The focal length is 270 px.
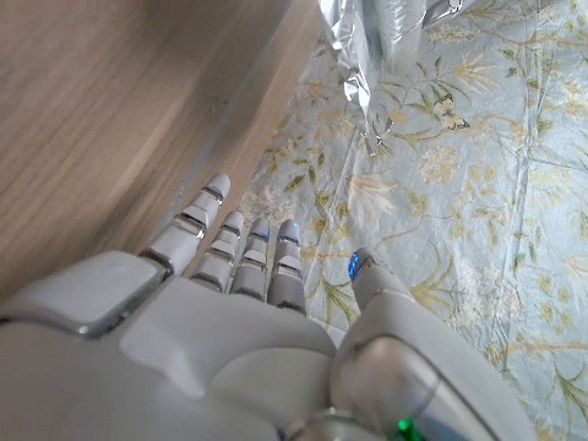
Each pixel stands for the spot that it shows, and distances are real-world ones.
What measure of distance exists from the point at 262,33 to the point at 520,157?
1.909ft

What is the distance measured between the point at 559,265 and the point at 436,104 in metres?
0.371

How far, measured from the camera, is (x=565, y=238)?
0.584 meters

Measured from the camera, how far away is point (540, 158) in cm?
62.1

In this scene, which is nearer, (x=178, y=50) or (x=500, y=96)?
(x=178, y=50)

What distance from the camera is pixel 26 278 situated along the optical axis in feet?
0.381

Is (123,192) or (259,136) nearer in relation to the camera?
(123,192)

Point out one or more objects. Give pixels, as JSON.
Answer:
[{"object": "foil", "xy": [384, 34]}]

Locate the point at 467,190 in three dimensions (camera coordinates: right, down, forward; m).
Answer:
(0.332, -0.053, 0.566)

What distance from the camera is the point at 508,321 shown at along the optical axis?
0.515m

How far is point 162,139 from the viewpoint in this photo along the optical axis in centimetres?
18.7

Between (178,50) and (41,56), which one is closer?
(41,56)

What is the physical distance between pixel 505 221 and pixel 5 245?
2.275 feet

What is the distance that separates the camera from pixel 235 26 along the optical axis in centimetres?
24.0

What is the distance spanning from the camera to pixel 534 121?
0.647 metres

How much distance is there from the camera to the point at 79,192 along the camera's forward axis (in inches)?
5.11

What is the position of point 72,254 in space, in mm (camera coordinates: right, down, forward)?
(-124, 17, 140)

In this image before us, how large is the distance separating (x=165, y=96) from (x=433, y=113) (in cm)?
59.3
